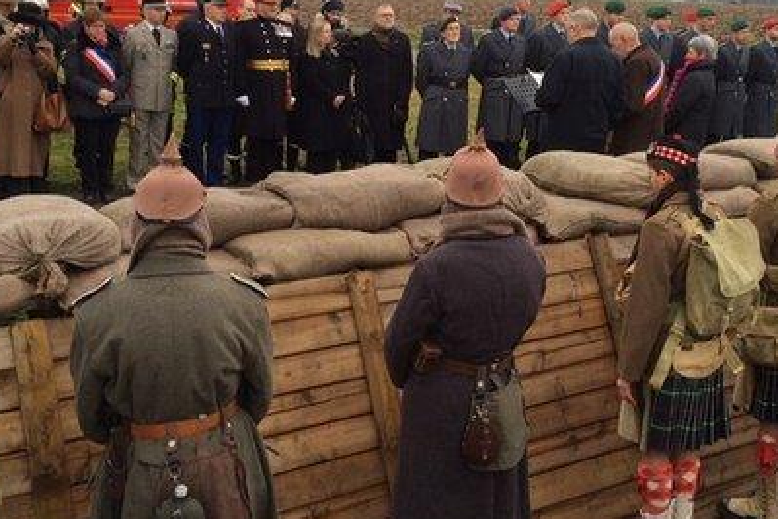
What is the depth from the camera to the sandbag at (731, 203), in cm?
628.5
